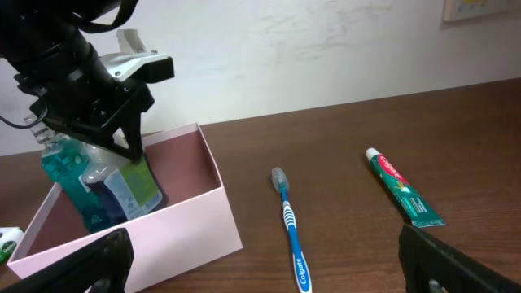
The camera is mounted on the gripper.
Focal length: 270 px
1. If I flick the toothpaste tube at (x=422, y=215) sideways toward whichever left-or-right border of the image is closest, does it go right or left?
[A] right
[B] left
[A] right
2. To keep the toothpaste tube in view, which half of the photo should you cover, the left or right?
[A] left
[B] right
[A] left
